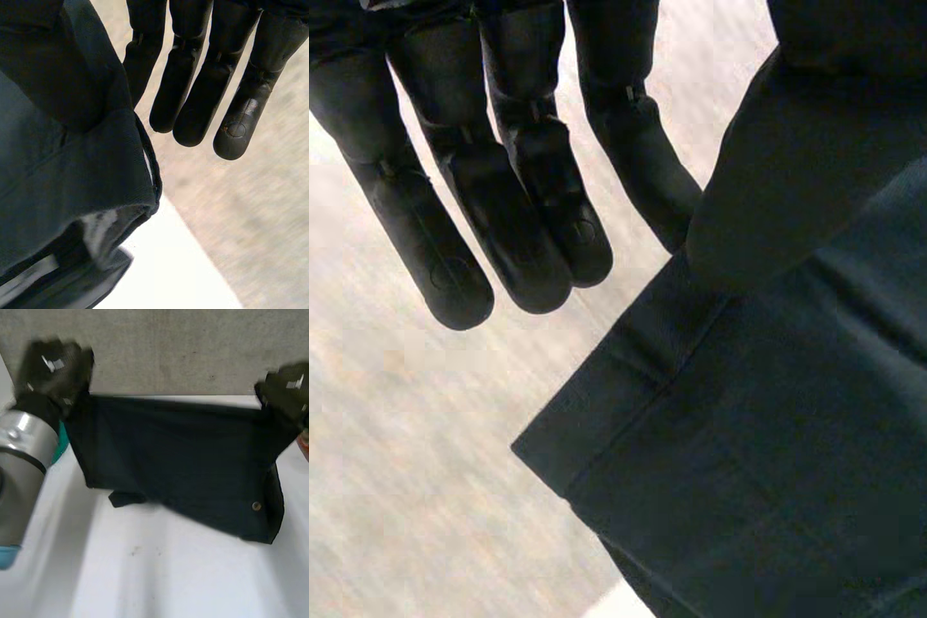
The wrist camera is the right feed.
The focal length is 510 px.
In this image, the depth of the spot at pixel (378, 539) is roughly 0.600 metres.
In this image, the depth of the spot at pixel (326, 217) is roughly 0.615 metres.
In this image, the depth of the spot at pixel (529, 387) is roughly 0.661 metres.
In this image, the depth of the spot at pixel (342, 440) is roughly 0.599 metres.
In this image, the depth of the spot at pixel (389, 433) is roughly 0.613 metres.
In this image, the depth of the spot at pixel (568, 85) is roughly 0.709 metres.
